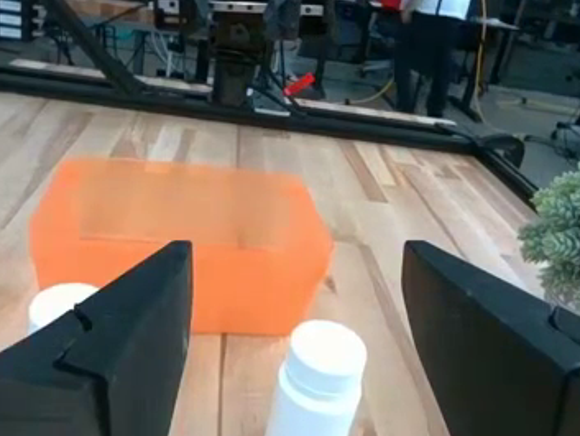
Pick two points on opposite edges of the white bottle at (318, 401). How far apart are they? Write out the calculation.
Real size ≈ 3.6 cm
Edges: (276, 392), (355, 409)
Size in the image = √((355 − 276)² + (409 − 392)²) = 81 px
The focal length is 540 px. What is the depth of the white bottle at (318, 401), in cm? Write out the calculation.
Distance from the camera = focal length × real size ÷ size in the image = 540 × 3.6 ÷ 81 = 24.0 cm
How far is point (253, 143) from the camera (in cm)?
68.5
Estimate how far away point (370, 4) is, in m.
3.46
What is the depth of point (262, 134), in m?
0.73
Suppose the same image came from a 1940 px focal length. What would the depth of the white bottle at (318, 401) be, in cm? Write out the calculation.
Distance from the camera = focal length × real size ÷ size in the image = 1940 × 3.6 ÷ 81 = 86.2 cm
